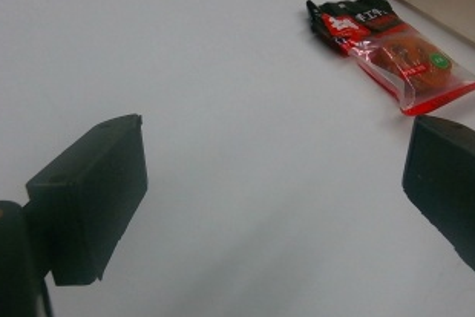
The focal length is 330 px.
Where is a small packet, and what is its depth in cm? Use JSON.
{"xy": [359, 25], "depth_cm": 31.0}
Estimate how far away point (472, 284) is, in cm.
19.2
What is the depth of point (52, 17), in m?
0.26
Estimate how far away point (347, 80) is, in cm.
27.5
